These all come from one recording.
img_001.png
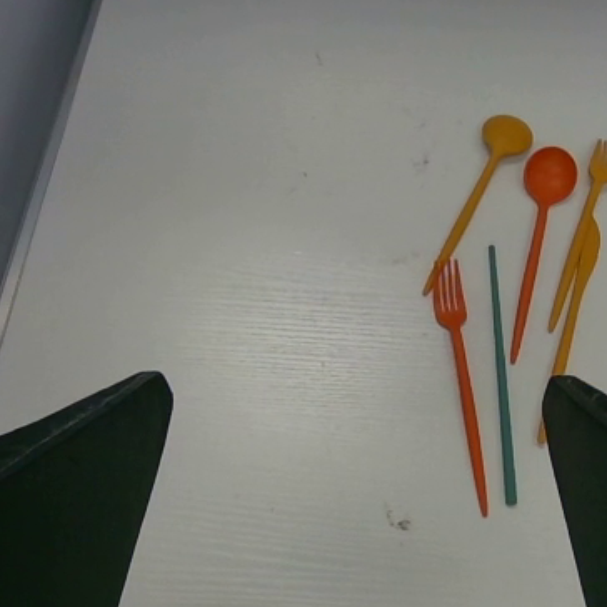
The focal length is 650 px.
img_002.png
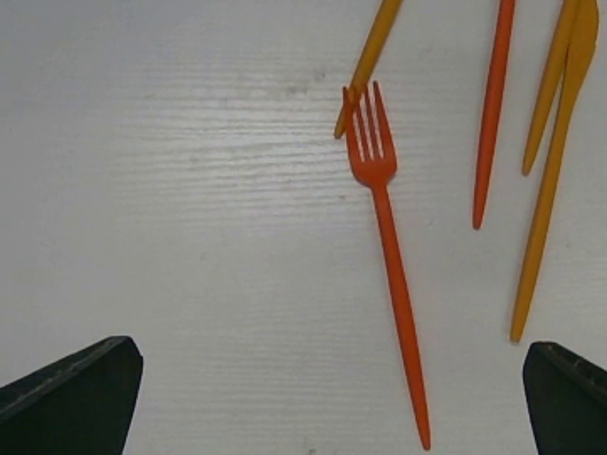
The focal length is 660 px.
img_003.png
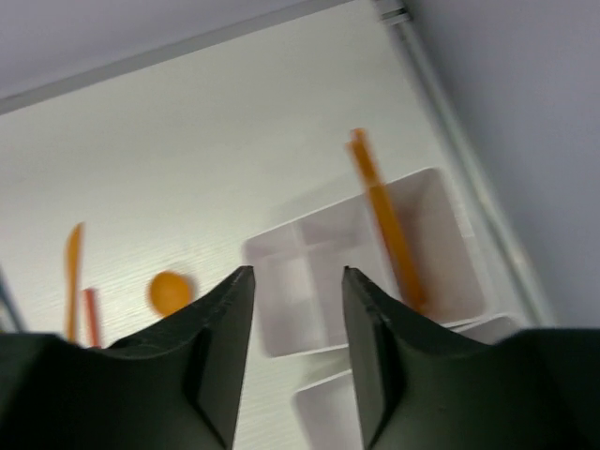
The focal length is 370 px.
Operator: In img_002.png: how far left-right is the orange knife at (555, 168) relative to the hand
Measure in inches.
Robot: Right: 4.0 in
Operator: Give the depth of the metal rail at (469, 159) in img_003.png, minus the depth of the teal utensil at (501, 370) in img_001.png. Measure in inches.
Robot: -2.8 in
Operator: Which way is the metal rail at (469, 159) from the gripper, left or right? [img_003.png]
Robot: Right
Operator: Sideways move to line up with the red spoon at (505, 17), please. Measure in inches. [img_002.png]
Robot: Right: 3.1 in
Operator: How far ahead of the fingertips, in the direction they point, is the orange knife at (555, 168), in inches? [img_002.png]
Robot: About 6.4 in
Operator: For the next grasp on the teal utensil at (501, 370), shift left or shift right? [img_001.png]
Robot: Right
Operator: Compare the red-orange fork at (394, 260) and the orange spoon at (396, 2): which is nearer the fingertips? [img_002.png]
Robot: The red-orange fork
